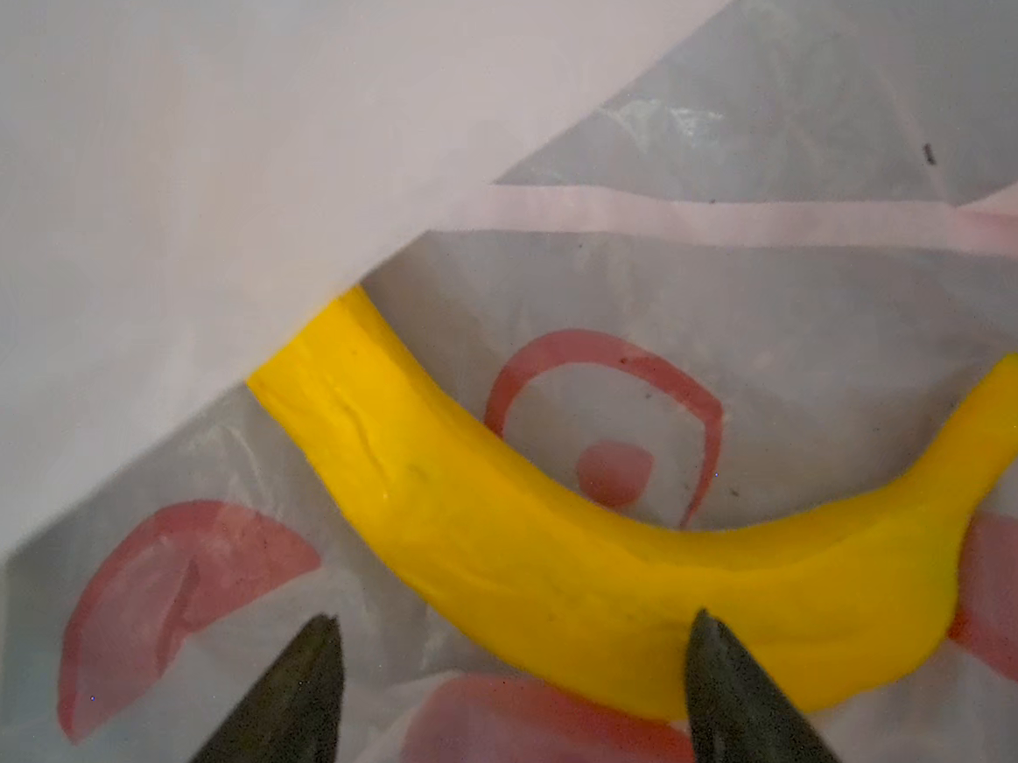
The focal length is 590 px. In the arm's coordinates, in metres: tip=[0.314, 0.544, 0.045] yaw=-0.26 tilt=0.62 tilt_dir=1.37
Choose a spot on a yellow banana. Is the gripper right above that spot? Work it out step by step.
Yellow banana: pixel (620, 556)
Spot straight below the gripper: (514, 612)
Error right in the picture ≈ 0.019 m
Error up in the picture ≈ 0.009 m
Picture right, in the arm's axes = (cos(yaw), sin(yaw)) = (cos(-0.26), sin(-0.26)) = (0.966, -0.257)
Picture up, in the arm's axes = (-sin(yaw), cos(yaw)) = (0.257, 0.966)
Move = error right · picture right + error up · picture up = 0.019 · (0.966, -0.257) + 0.009 · (0.257, 0.966) = (0.021, 0.004) m
New position = tip + move = (0.314, 0.544) + (0.021, 0.004) = (0.335, 0.548) m
Length of the move = √(0.021² + 0.004²) = 0.021 m
Lined up (within 0.02 m)? 0.021 ≥ 0.02, so no
